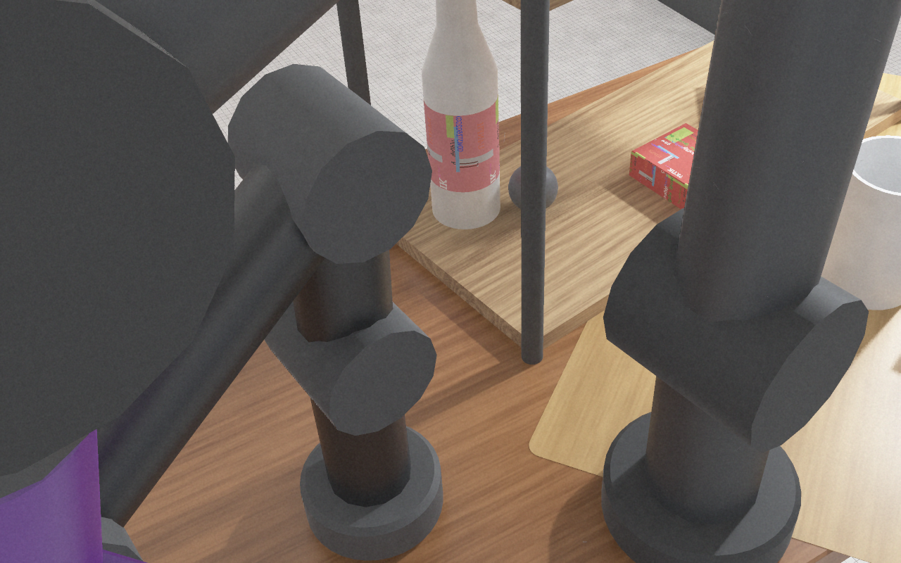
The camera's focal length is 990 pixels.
The picture puts the mug @ x=870, y=228 at a depth of 28.8 inches.
Checking the spot at x=106, y=74 against the spot at x=792, y=172, the farther from the camera turns out to be the spot at x=792, y=172.
The picture puts the spot at x=691, y=547 at a depth of 23.3 inches.
Of the spot at x=419, y=136 and the spot at x=153, y=357, the camera is farther from the spot at x=419, y=136.
A straight line from the mug @ x=870, y=228 to the spot at x=106, y=74 would be 26.7 inches long.
The spot at x=792, y=172 and the spot at x=130, y=155 are 13.0 inches apart.
